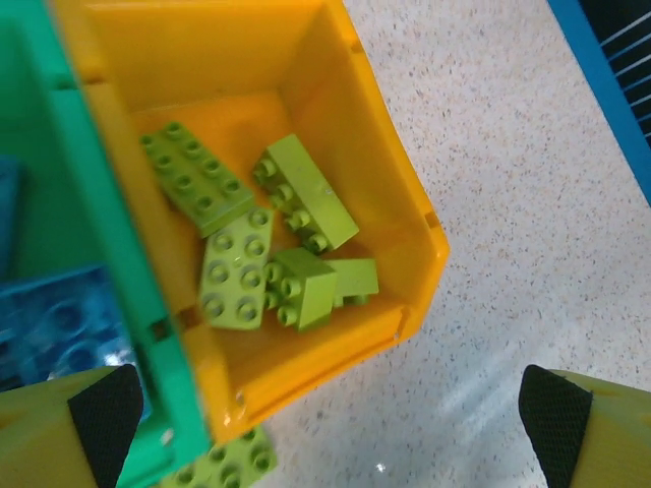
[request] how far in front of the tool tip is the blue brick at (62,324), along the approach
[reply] ~38 mm
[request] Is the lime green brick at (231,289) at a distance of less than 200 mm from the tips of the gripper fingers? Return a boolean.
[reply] True
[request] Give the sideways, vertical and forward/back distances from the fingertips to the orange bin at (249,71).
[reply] Left 46 mm; up 59 mm; forward 165 mm
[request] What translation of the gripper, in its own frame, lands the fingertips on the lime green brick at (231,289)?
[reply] Left 48 mm; down 34 mm; forward 92 mm
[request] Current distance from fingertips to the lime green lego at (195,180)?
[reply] ~134 mm
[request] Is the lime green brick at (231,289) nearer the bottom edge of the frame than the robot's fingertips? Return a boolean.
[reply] False
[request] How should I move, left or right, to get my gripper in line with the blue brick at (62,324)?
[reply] Left
